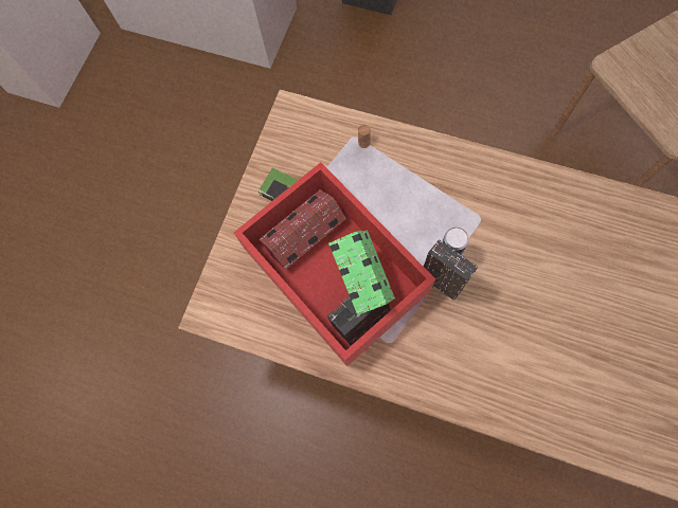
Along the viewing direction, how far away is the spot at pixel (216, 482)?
approx. 194 cm
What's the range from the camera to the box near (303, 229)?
approx. 128 cm
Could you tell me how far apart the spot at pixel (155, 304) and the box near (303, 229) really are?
approx. 110 cm
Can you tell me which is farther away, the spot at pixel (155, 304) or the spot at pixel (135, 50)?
the spot at pixel (135, 50)
